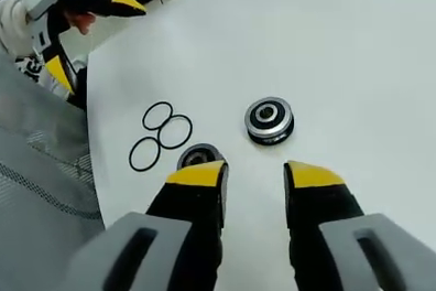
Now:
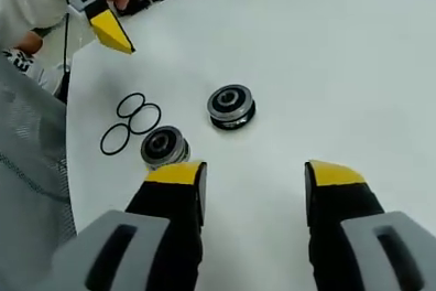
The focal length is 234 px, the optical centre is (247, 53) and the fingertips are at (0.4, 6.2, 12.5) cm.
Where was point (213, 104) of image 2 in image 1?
[250, 119]
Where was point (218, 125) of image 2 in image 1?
[256, 140]
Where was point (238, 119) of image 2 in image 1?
[278, 135]
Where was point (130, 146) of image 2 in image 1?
[162, 162]
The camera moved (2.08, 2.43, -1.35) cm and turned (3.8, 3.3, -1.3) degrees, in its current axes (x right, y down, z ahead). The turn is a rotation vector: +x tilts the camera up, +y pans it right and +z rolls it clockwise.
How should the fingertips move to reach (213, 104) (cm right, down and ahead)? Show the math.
Match in image 1: (250, 119)
Lens distortion: small
Corrected for the turn = (250, 119) rotated by (-3.8, -3.3, 1.3) degrees = (235, 136)
Disparity in y = 136 - 104 = 32 px
Pixels from centre = 136 - 53 = 83 px
Depth = (focal length · move down - pixels from centre · move ahead) / disparity = (234 · 2.43 - 83 · (-1.35)) / 32 = (568.62 - (-112.05)) / 32 = 680.67 / 32 = 21.3 cm
Right of the camera = (x - centre x) · depth / focal length = (213 - 247) · 21.3 / 234 = -3.1 cm
Down from the camera = (y - centre y) · depth / focal length = (104 - 53) · 21.3 / 234 = 4.6 cm
From the fingertips = (right, down, depth) - fingertips = (-3.1, 4.6, 21.3) - (0.4, 6.2, 12.5) = (-3.5, -1.6, 8.8) cm
Is that point where the fingertips would close? no
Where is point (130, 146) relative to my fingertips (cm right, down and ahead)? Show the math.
Match in image 1: (162, 162)
Lens distortion: large, but it mostly cancels out here
Corrected for the turn = (162, 162) rotated by (-3.8, -3.3, 1.3) degrees = (140, 182)
Disparity in y = 182 - 146 = 36 px
Pixels from centre = 182 - 53 = 129 px
Depth = (focal length · move down - pixels from centre · move ahead) / disparity = (234 · 2.43 - 129 · (-1.35)) / 36 = (568.62 - (-174.15)) / 36 = 742.77 / 36 = 20.6 cm
Right of the camera ≈ -12.1 cm
Down from the camera ≈ 9.6 cm
From the fingertips = (right, down, depth) - fingertips = (-12.1, 9.6, 20.6) - (0.4, 6.2, 12.5) = (-12.5, 3.4, 8.1) cm
Is that point where the fingertips would close? no
